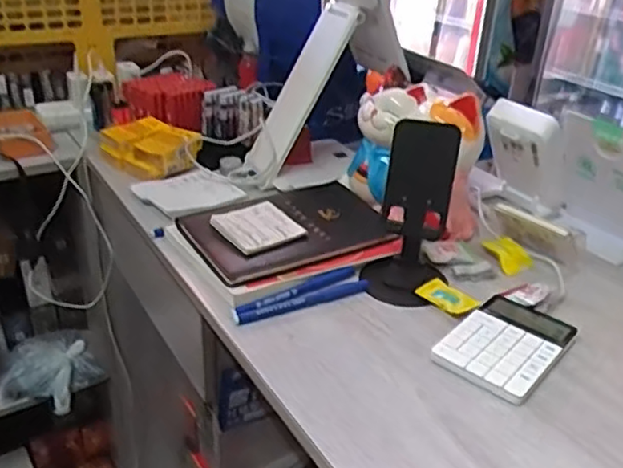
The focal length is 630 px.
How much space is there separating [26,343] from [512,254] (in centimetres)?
86.8

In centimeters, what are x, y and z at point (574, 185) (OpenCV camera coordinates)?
(30.9, -5.6, 75.1)

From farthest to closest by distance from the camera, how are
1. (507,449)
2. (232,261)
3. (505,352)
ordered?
(232,261), (505,352), (507,449)

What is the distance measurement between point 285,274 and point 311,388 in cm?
14.8

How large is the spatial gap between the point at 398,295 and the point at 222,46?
563mm

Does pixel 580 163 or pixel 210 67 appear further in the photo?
pixel 210 67

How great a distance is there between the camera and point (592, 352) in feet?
1.861

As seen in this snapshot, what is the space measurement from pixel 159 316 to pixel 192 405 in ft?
0.863

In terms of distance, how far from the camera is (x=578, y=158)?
71.7 cm

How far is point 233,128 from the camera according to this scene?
923 mm

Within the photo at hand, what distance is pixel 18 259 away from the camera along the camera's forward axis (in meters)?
1.060

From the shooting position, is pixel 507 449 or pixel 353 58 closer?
pixel 507 449

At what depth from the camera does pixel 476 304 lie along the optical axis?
0.607 m

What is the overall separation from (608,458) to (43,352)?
933mm

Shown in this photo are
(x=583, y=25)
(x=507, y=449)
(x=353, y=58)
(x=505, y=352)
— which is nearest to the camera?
(x=507, y=449)

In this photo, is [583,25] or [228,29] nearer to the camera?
[228,29]

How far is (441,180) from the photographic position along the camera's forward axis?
622 millimetres

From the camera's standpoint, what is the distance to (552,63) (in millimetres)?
2341

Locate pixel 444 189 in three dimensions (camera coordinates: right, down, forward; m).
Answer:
(0.131, -0.043, 0.627)

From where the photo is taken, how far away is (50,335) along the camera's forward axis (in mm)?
1128

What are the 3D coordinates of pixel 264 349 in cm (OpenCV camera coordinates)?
(-4.2, 10.2, 55.9)

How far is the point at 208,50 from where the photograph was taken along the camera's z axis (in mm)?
1018

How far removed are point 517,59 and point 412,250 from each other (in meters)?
2.000
